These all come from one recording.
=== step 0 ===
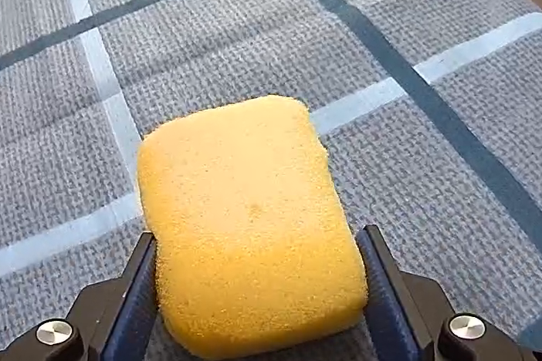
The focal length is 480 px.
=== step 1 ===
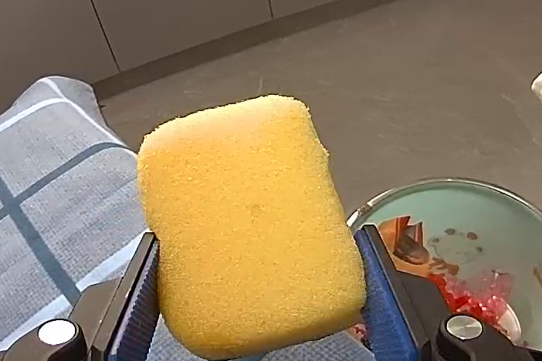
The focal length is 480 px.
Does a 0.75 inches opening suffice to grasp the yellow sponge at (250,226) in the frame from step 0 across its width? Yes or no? No
